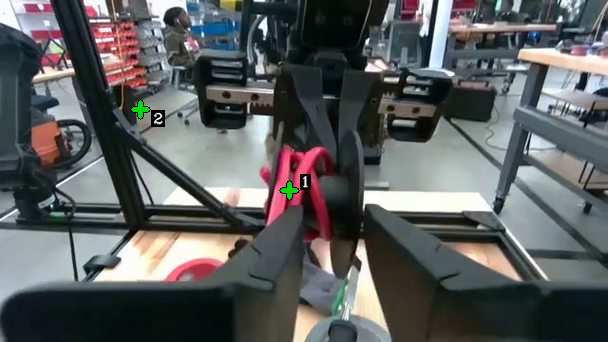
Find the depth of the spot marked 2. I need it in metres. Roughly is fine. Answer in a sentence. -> That's 4.2 m.
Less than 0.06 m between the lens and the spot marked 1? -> no
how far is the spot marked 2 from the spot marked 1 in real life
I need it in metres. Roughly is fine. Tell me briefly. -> Looks like 4.7 m.
